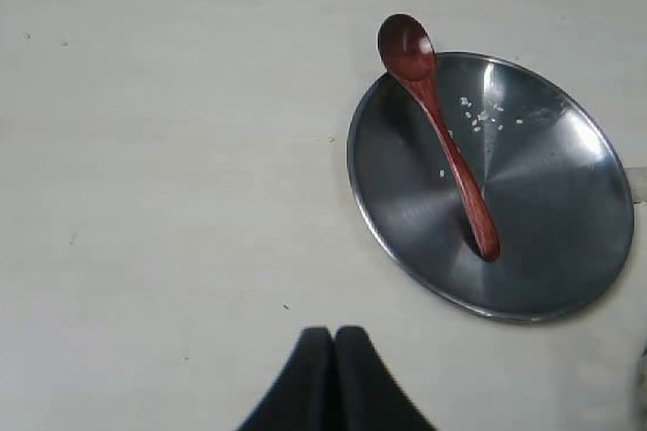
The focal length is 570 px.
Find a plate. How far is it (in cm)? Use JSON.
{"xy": [559, 223], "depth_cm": 38.0}
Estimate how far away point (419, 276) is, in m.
0.34
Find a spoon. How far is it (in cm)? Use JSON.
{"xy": [450, 158], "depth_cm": 36.8}
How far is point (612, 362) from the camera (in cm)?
35.2
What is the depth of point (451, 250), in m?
0.36
